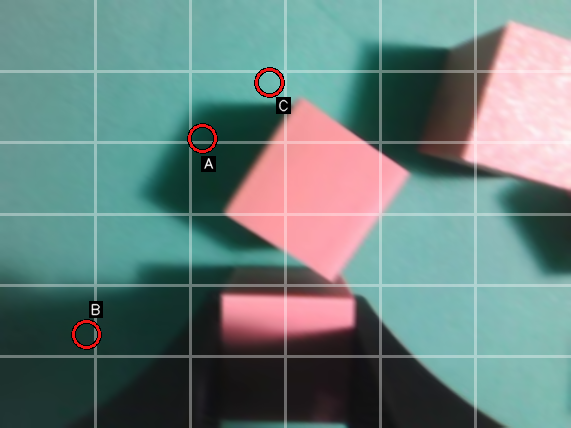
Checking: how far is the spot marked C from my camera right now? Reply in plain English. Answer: That's 12cm.
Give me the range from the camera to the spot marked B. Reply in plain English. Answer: Around 13cm.
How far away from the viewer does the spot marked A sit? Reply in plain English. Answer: Approximately 13cm.
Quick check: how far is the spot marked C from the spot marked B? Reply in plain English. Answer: Best guess: 9cm.
